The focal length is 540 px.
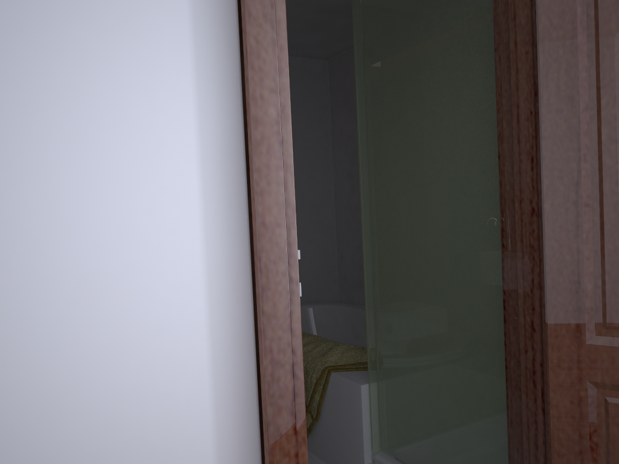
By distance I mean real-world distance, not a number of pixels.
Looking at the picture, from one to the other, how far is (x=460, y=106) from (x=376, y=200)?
54cm

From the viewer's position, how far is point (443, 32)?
1.74 m

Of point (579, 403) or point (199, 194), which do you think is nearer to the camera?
point (199, 194)

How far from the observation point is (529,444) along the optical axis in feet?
4.58

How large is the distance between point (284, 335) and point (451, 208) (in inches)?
39.2

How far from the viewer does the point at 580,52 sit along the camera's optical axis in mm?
1231

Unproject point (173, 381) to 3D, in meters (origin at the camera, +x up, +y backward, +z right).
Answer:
(-0.25, -0.90, -0.23)

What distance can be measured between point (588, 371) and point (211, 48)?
1099 millimetres

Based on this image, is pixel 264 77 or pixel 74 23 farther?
pixel 264 77

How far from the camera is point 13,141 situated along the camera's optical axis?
30.8 inches

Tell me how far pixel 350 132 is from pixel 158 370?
325 cm

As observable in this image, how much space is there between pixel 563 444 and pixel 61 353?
3.79 ft

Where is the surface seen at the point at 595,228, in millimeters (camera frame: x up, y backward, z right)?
(9, -1240, 662)

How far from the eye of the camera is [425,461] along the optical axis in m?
1.95

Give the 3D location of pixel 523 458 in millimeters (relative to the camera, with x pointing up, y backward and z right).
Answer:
(-599, -1415, 566)

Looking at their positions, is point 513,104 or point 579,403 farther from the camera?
point 513,104

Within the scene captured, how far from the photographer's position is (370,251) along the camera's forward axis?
2.16m

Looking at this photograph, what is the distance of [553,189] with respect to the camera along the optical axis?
1279 mm

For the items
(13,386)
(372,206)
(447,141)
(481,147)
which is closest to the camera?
(13,386)

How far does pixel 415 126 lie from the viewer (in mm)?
1889

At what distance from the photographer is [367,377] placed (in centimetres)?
228

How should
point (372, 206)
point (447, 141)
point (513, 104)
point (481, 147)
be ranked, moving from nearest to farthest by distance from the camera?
point (513, 104) < point (481, 147) < point (447, 141) < point (372, 206)

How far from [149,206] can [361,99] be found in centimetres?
142
